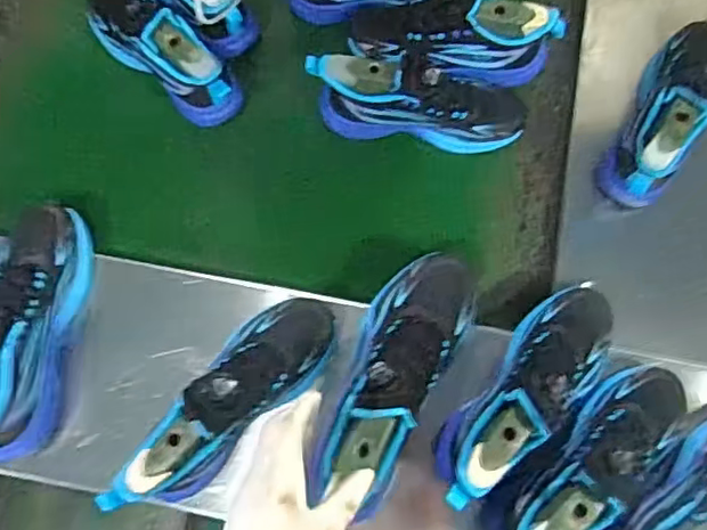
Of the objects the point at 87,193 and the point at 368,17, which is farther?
the point at 87,193

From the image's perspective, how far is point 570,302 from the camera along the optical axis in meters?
0.69

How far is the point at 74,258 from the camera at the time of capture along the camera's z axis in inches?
29.42

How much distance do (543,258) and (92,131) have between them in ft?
2.13

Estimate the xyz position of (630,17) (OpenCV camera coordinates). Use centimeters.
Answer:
(35.7, -31.8, 82.7)

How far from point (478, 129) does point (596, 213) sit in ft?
0.59

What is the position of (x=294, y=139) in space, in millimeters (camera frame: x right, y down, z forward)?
(-85, -182, 963)

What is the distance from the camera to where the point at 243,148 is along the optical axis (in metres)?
0.98

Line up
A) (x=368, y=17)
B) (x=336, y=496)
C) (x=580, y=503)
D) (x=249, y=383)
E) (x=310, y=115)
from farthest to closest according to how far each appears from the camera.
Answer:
1. (x=310, y=115)
2. (x=368, y=17)
3. (x=249, y=383)
4. (x=580, y=503)
5. (x=336, y=496)

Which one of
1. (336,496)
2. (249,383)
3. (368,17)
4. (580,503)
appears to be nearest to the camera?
(336,496)

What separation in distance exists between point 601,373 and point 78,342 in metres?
0.57

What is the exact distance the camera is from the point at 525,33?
0.74m

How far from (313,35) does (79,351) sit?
0.50 metres

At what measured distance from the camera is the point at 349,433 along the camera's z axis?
63.0 cm

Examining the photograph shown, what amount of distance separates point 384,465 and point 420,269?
0.677 feet

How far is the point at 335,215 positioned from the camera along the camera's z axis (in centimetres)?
95.7

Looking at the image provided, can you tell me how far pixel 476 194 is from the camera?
0.85 meters

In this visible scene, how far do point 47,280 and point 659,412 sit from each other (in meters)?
0.63

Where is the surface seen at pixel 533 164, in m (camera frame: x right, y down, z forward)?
(0.224, -0.125, 0.818)

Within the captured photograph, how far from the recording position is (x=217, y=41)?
2.673 feet

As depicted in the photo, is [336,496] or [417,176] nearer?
[336,496]

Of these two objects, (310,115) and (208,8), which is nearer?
(208,8)

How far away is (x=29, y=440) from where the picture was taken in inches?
28.36
